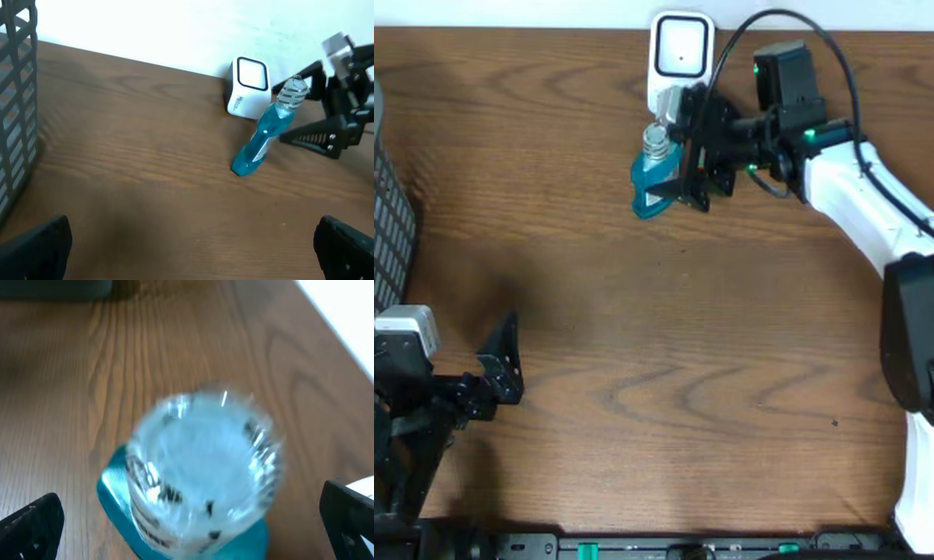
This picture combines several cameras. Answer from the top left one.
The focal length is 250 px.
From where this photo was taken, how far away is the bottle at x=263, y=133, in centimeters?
Its depth is about 36.3 centimeters.

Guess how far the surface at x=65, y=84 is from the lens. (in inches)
I'd estimate 18.9 inches.

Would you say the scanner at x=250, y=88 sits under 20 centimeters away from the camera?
no

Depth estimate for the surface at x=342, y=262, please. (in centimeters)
Somewhere near 7.9 centimeters.

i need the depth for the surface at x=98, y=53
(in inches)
Roughly 23.1 inches from the viewpoint.

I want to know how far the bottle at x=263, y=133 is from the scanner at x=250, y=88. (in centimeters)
Around 19.4 centimeters.

